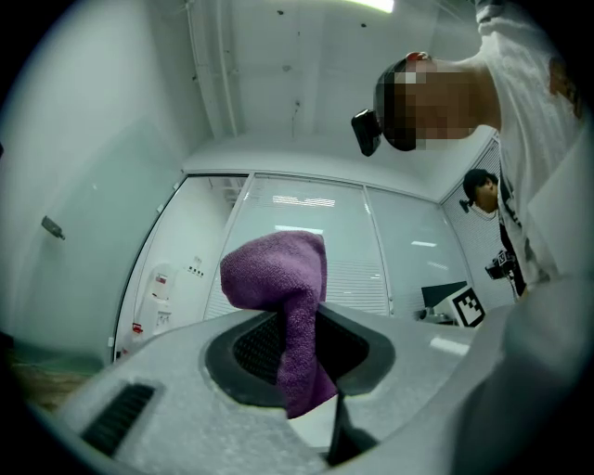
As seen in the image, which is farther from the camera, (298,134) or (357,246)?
(298,134)

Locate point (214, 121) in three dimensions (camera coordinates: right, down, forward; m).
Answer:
(-1.319, -1.808, 1.683)

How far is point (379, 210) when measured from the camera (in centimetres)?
129.3

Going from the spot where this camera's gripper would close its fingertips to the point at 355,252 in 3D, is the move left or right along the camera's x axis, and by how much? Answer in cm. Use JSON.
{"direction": "right", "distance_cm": 44.9}

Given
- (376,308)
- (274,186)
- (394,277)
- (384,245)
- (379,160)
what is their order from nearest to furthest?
(376,308) → (394,277) → (384,245) → (274,186) → (379,160)

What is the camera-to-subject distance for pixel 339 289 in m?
0.891

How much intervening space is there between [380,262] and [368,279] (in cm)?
19.5

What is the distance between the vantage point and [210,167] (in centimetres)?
146.5

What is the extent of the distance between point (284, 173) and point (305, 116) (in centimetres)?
129.1

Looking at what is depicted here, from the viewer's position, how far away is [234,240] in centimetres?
103.4

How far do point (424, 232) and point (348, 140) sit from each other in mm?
1867

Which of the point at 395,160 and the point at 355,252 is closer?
the point at 355,252

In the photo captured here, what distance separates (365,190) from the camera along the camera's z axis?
1.420m

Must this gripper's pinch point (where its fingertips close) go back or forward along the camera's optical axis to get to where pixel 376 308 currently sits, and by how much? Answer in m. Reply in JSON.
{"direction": "forward", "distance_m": 0.717}

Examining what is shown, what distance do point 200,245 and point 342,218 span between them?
86.46 inches

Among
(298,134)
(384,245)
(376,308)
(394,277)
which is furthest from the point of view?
(298,134)

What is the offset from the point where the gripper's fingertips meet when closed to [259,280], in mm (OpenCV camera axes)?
(-34, -22, -20)

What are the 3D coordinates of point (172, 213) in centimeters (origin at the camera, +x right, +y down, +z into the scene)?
(-168.9, -28.3, 151.0)

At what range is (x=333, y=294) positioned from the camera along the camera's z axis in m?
0.873

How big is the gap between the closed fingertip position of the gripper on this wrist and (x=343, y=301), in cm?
88.9

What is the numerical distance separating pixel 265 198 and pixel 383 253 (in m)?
1.144

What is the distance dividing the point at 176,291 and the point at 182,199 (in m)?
1.290

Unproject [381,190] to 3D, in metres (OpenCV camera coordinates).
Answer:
(0.993, -0.521, 1.464)

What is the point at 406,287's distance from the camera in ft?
2.954

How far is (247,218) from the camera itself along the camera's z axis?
1.150 m

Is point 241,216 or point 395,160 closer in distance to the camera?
point 241,216

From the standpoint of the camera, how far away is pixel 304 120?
1.882m
